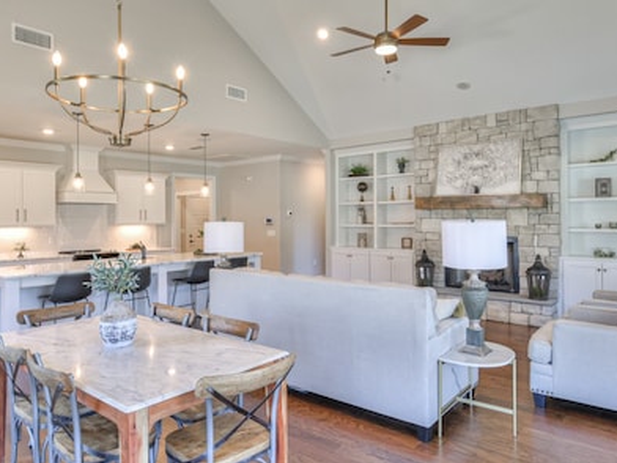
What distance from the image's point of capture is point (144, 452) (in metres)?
1.76

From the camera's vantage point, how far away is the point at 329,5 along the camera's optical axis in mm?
5852

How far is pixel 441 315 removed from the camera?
3387 mm

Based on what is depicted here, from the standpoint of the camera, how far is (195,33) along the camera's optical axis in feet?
20.1

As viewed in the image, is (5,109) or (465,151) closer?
(5,109)

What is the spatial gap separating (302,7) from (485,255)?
4396 mm

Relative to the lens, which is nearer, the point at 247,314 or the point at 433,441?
the point at 433,441

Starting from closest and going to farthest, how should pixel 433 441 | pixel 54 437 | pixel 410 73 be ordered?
pixel 54 437
pixel 433 441
pixel 410 73

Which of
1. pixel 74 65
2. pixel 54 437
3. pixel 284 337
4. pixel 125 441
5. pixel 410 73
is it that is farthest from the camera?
pixel 410 73

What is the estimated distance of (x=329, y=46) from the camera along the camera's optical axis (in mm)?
6510

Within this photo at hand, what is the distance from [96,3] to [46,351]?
4.23m

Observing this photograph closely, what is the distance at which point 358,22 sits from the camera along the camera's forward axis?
5984 millimetres

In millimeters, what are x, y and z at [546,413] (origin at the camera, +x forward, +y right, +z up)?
(3628, 1729, -1327)

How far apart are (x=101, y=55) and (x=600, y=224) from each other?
21.9ft

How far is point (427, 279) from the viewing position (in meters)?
7.32

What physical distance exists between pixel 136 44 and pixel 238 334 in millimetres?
4188

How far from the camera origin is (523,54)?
19.4 ft

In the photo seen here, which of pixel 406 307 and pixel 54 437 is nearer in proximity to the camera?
pixel 54 437

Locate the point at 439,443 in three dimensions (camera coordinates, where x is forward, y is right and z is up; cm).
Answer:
(311, 82, -134)

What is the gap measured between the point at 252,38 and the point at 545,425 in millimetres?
5830

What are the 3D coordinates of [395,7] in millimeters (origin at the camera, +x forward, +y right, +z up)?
(5625, 1014, 2651)

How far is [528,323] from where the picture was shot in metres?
6.49

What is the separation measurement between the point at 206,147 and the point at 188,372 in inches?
254
